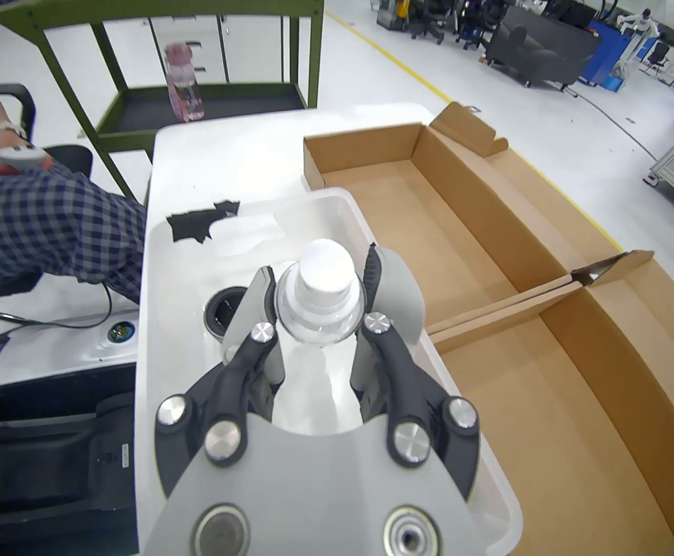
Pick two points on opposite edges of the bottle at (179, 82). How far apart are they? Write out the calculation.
Real size ≈ 8.7 cm
Endpoints: (167, 85), (195, 79)
Size in the image = √((195 - 167)² + (85 - 79)²) = 29 px
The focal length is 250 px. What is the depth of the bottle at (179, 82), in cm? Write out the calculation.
Distance from the camera = focal length · real size / size in the image = 250 · 8.7 / 29 = 75.0 cm
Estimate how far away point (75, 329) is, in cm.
48.9
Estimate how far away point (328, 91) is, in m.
1.988
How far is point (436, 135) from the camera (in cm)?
39.6
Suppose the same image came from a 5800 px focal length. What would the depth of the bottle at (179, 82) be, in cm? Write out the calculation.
Distance from the camera = focal length · real size / size in the image = 5800 · 8.7 / 29 = 1740.0 cm
